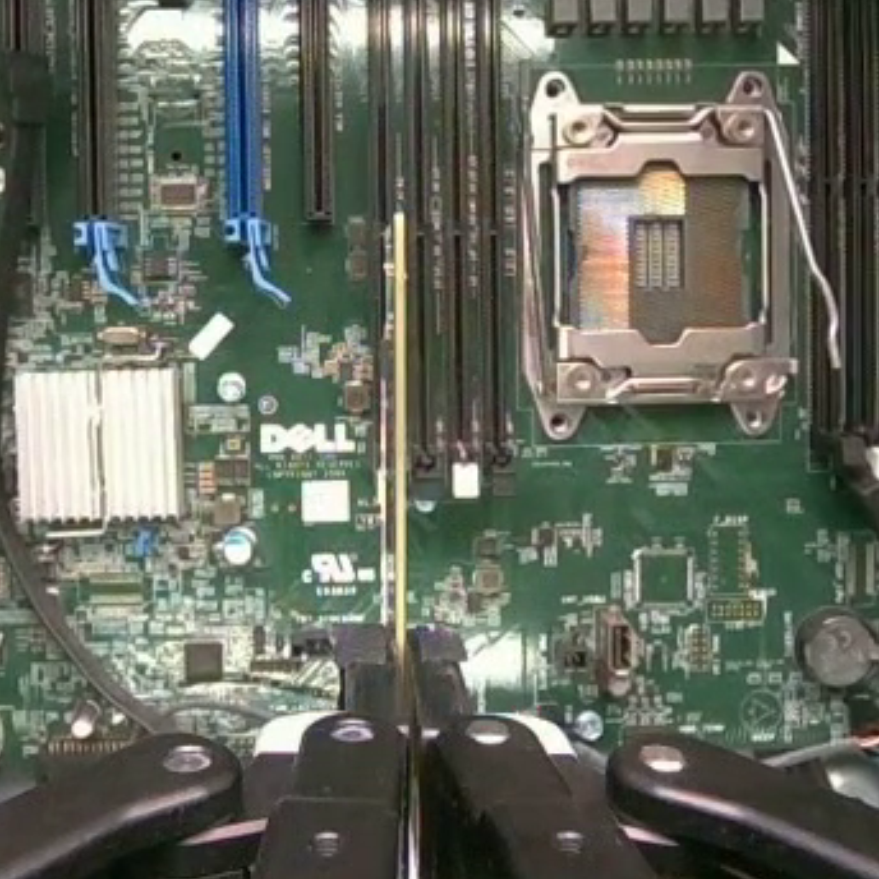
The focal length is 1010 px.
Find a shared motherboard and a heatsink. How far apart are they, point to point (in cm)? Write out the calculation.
Shared motherboard: at (496, 215), depth ≈ 28.4 cm
Heatsink: at (100, 428), depth ≈ 28.0 cm
Difference in the image plane ≈ 12.6 cm
Depth difference = 28.4 - 28.0 = 0.4 cm
Straight-line distance = √(difference in the image plane² + depth difference²) = √(12.6² + 0.4²) = 12.6 cm
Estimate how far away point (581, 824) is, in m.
0.090
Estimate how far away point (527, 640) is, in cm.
29.0
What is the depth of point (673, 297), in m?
0.285
